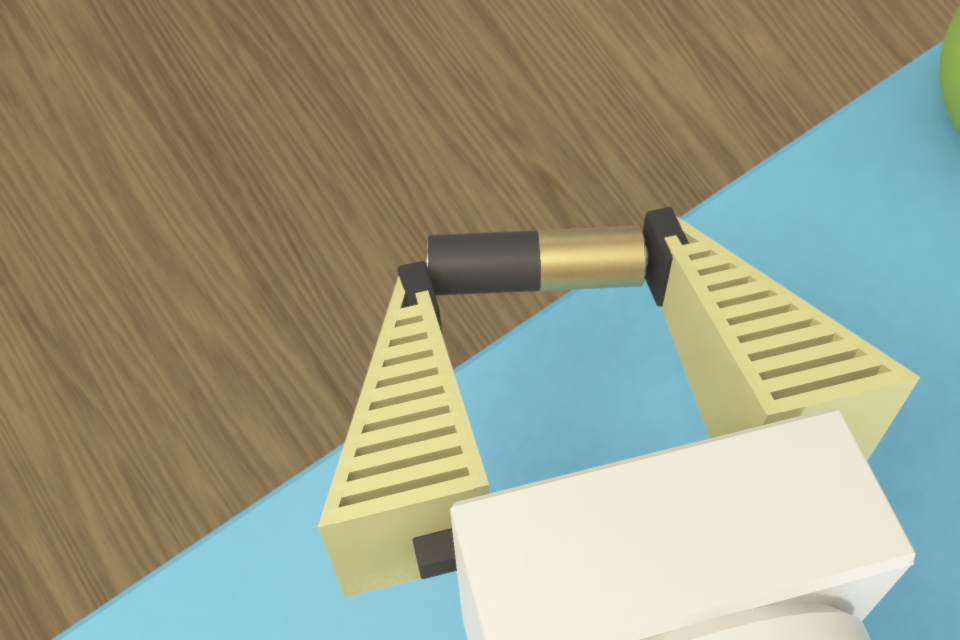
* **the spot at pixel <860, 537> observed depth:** 170mm
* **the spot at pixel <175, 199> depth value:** 1269mm
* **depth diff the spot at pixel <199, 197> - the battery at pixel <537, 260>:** 1035mm
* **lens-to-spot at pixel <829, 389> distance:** 199mm
